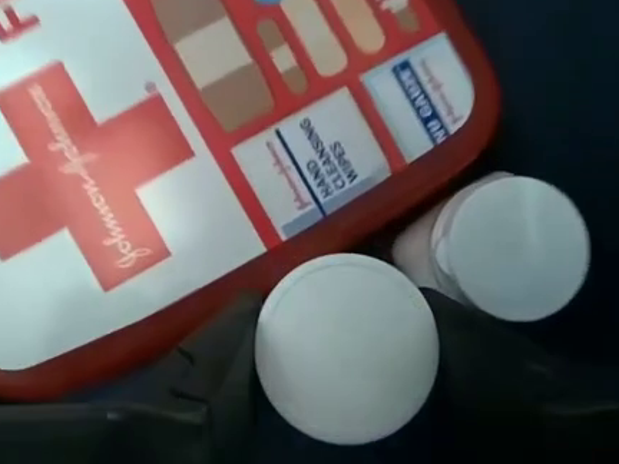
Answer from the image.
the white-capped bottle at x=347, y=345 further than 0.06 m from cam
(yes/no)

Yes

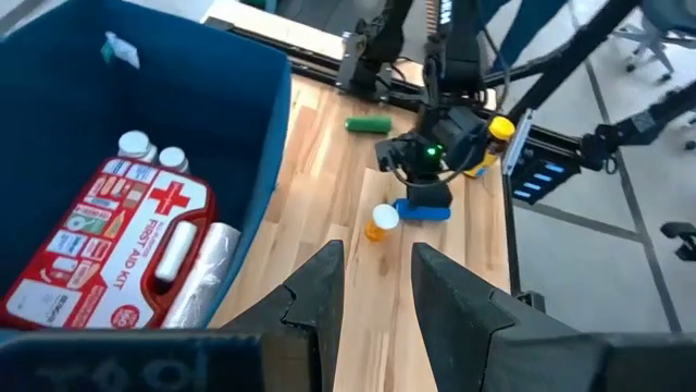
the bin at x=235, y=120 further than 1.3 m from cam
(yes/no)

No

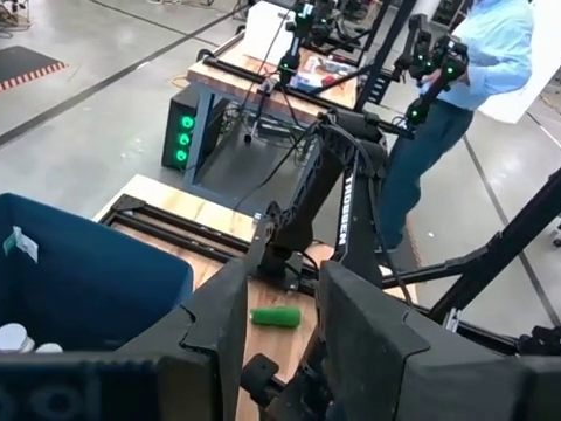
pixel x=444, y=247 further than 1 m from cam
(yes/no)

Yes

